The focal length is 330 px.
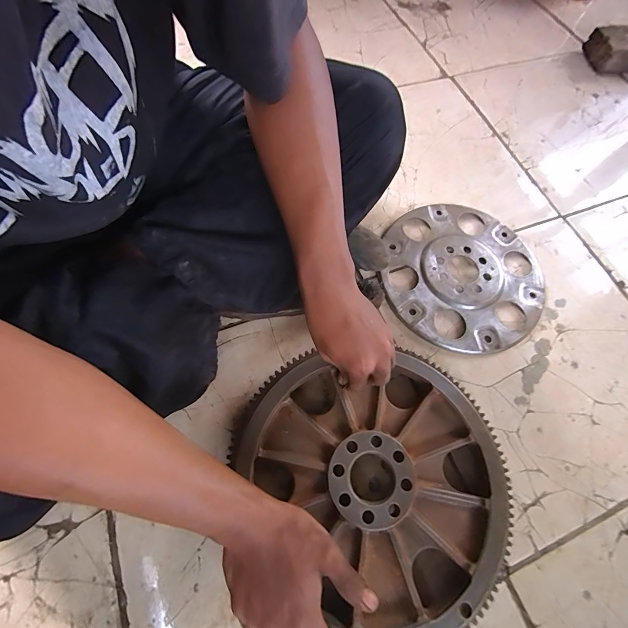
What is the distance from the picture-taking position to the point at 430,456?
1.258 ft

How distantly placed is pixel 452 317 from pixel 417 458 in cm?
22.0

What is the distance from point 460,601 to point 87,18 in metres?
0.549

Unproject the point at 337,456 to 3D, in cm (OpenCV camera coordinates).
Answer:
(2.6, 16.2, 37.0)

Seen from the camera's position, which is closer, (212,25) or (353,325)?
(212,25)

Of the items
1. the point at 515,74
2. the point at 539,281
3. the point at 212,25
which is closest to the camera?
the point at 212,25

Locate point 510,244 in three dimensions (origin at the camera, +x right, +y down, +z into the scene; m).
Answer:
(0.334, -0.118, 0.554)

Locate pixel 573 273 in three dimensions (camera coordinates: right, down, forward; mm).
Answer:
(437, -69, 550)

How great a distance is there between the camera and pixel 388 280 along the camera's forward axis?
51.0 centimetres

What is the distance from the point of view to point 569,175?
2.161ft

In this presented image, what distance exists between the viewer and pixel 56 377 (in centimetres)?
22.4

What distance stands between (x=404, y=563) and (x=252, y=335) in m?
0.320

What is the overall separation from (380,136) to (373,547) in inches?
17.56

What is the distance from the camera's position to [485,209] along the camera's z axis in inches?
22.95

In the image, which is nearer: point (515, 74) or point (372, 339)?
point (372, 339)

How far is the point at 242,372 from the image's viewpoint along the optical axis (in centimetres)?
44.8

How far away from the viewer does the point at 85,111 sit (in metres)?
0.225

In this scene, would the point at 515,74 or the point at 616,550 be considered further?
the point at 515,74

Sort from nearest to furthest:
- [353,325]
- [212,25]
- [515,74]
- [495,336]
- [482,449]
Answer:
[212,25] < [353,325] < [482,449] < [495,336] < [515,74]

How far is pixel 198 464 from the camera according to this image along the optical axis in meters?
0.279

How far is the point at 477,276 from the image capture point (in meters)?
0.521

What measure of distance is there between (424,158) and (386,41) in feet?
1.213

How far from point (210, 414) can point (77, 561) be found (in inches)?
7.87
